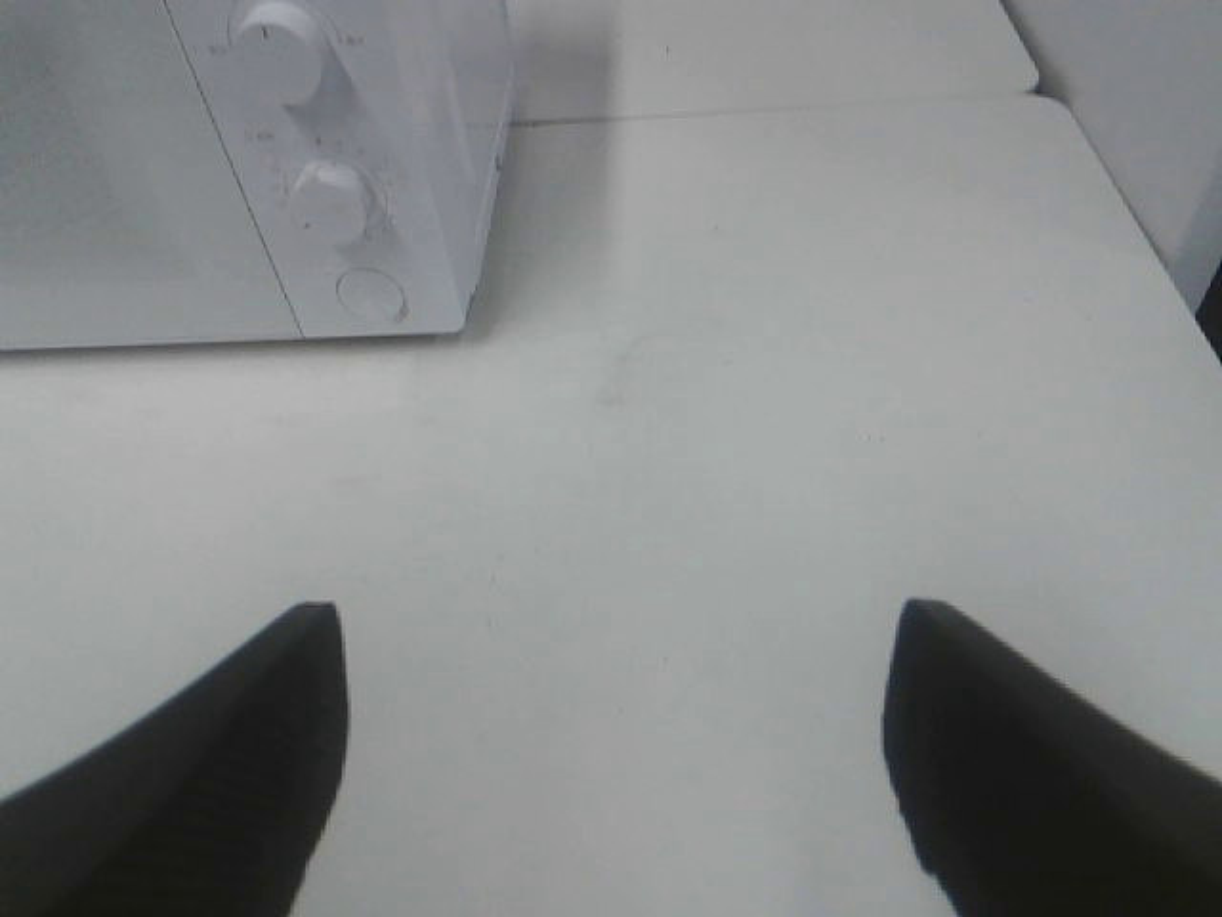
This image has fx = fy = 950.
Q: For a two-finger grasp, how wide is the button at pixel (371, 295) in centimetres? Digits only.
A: 3.5
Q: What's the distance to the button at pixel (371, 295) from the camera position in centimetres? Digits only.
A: 51.3
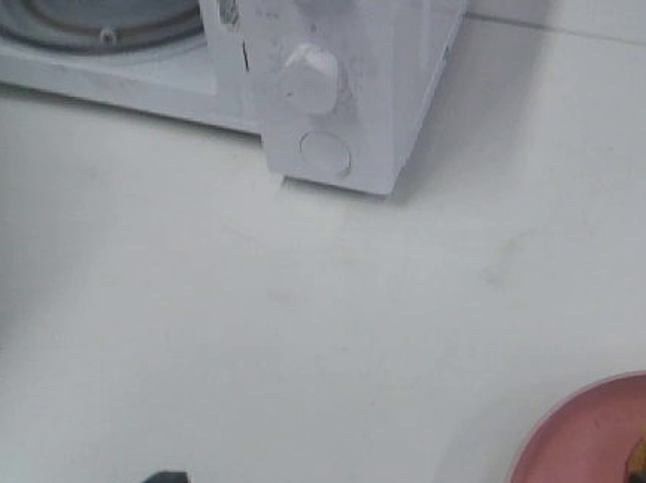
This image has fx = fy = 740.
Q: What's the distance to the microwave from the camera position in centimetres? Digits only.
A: 43.1
